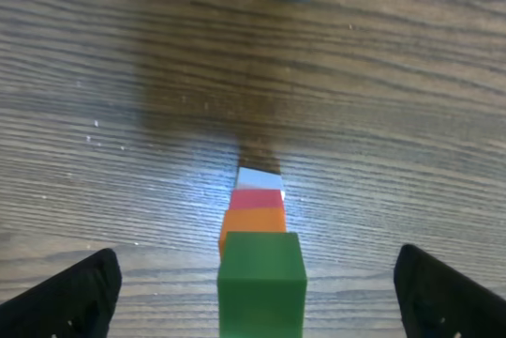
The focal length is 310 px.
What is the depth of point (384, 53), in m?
0.17
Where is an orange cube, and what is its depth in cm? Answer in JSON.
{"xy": [263, 220], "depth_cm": 12.6}
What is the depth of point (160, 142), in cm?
18.1
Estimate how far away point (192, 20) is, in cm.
16.1
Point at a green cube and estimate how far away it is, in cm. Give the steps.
Position in the image: (261, 278)
Endpoints: (217, 284), (306, 284)
Apparent size = 306 - 217 = 89 px
Actual size ≈ 2.6 cm
Depth = focal length * actual size / apparent size = 310 * 2.6 / 89 = 9.1 cm
